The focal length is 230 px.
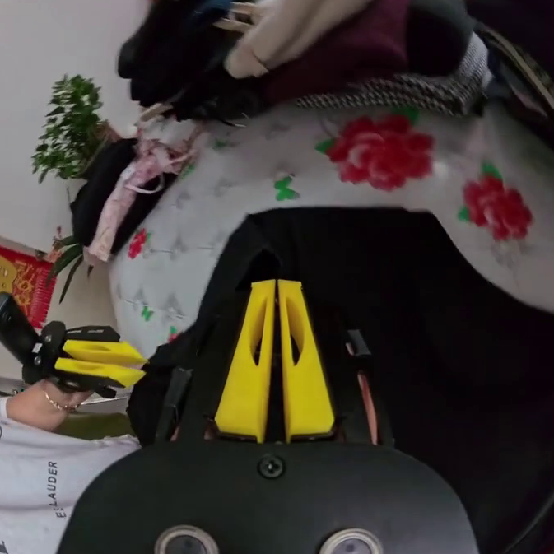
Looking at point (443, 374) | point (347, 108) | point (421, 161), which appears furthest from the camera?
point (347, 108)

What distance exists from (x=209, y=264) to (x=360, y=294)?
0.706 ft

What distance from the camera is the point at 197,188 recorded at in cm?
40.5

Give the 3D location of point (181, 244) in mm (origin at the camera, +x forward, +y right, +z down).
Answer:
(374, -163, -57)

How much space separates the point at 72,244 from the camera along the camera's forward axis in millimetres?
958

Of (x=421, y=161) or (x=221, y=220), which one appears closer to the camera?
(x=421, y=161)

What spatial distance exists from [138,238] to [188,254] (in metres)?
0.215

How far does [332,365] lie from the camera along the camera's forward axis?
74mm

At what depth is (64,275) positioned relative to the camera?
1027 millimetres

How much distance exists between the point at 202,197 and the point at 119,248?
11.38 inches

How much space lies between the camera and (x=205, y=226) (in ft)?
1.169

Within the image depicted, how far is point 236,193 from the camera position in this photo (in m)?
0.343

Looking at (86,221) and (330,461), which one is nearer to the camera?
(330,461)

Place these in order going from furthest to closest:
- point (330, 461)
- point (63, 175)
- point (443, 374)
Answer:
point (63, 175) > point (443, 374) > point (330, 461)

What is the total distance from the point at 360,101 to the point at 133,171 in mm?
444

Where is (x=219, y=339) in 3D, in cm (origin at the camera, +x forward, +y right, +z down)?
(8.3, -2.2, 2.3)

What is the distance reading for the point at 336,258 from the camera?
21.8 cm

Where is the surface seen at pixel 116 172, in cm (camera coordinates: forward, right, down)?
(40.4, -34.6, -23.5)

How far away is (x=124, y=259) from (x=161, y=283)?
202 millimetres

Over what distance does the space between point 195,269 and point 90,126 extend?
28.16 inches

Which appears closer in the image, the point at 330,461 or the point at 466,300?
the point at 330,461

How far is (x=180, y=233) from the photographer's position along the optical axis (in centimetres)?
38.7

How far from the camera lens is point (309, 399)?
64mm
